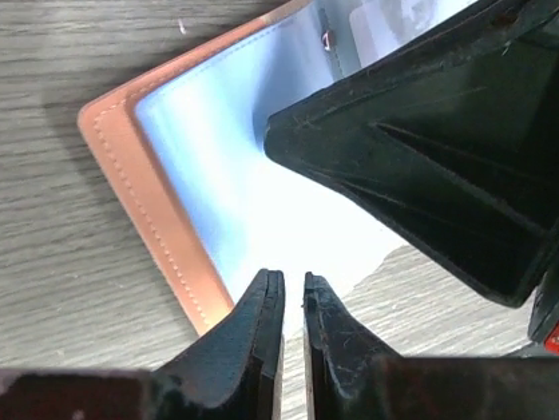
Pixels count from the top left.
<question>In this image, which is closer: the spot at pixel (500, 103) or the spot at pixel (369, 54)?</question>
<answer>spot at pixel (500, 103)</answer>
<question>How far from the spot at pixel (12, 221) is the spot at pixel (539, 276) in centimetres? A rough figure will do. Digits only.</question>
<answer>13</answer>
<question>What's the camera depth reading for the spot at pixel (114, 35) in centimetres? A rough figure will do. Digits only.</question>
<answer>14</answer>
